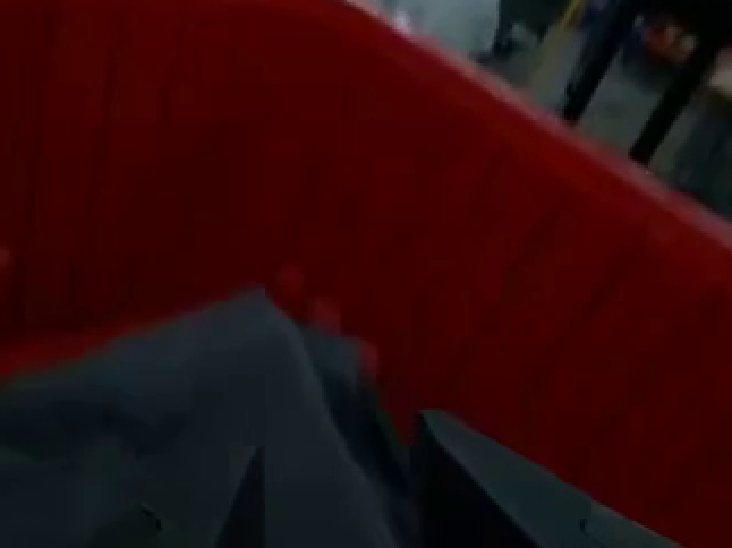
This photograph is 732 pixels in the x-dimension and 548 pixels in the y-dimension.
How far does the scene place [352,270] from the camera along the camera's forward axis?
0.37m

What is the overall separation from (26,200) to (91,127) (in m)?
0.04

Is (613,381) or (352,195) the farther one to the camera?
(352,195)

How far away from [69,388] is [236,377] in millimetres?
54

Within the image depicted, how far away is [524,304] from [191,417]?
0.494ft

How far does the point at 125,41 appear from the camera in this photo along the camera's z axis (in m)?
0.31

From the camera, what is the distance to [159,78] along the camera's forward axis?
32.9 centimetres

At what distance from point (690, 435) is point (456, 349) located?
0.10 m

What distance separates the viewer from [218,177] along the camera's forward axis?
0.38 metres

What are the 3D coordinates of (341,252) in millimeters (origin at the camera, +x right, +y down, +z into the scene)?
(-14, -11, 378)

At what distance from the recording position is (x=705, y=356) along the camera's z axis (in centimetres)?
27.0

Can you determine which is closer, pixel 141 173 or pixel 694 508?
pixel 694 508

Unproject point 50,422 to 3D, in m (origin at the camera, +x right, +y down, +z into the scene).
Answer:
(-0.098, 0.046, 0.217)

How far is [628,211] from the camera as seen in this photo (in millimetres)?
283

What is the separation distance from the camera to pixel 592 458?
29.8 cm

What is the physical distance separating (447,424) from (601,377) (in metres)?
0.21

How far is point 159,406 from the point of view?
0.23 metres

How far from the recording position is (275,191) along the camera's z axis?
1.285 feet

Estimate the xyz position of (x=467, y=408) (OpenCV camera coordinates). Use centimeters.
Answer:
(4.4, 6.0, 33.5)

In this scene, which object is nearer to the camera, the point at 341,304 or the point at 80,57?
the point at 80,57

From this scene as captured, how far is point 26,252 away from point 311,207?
0.470 ft
